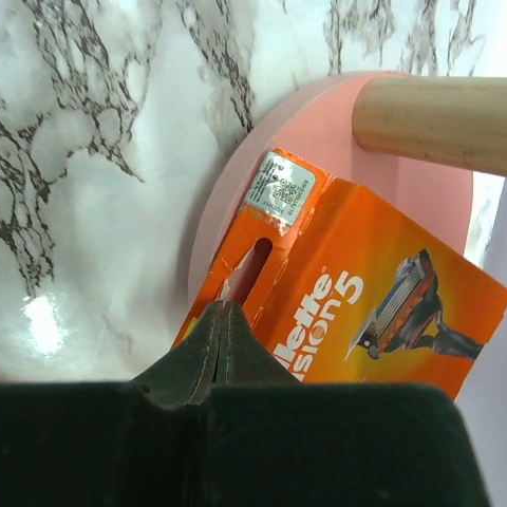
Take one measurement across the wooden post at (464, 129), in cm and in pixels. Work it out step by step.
Physical size ≈ 2.8 cm
Edge pixels: (464, 167), (465, 79)
Apparent size = sqrt((465 - 464)^2 + (167 - 79)^2) = 88 px
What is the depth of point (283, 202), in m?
0.147
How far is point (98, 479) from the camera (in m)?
0.030
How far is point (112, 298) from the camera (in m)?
0.168
